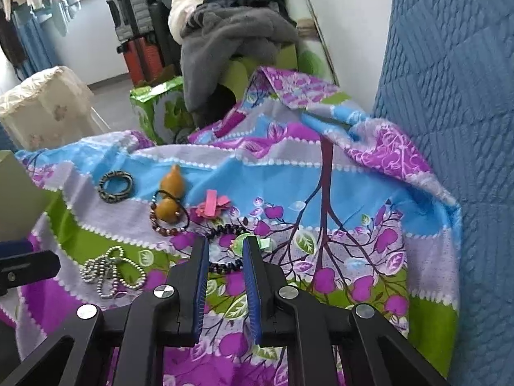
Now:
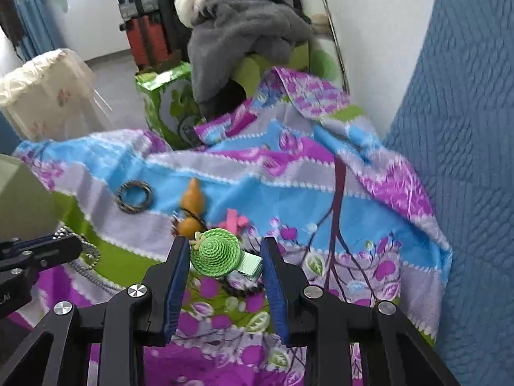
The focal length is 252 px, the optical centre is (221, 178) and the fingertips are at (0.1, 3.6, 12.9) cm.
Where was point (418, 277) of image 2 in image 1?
[426, 244]
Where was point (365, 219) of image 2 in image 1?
[358, 192]
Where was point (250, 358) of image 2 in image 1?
[229, 348]
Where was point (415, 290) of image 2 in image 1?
[424, 258]
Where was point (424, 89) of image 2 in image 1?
[400, 49]
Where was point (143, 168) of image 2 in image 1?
[126, 160]
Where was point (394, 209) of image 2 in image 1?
[387, 173]
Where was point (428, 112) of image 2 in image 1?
[408, 70]
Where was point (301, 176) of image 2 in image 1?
[285, 154]
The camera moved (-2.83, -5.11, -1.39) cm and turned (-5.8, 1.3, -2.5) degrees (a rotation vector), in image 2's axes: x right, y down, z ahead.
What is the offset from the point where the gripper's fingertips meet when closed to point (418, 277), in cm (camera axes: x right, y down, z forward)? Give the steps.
In image 1: (426, 244)
Lens distortion: too large to triangulate
Estimated depth: about 18.0 cm
Right of the camera: about 19.8 cm
Down from the camera: about 9.9 cm
From the fingertips = (right, down, depth) - fingertips = (19.8, 9.9, 18.0) - (0.1, 3.6, 12.9) = (19.7, 6.3, 5.1) cm
If I closed now, would that point be between the fingertips? no
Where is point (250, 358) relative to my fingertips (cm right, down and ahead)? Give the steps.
In image 1: (229, 348)
Lens distortion: too large to triangulate
Estimated depth: about 18.2 cm
Right of the camera: about 2.6 cm
Down from the camera: about 16.0 cm
From the fingertips = (right, down, depth) - fingertips = (2.6, 16.0, 18.2) - (0.1, 3.6, 12.9) = (2.5, 12.4, 5.3) cm
If I closed now, would that point be between the fingertips? no
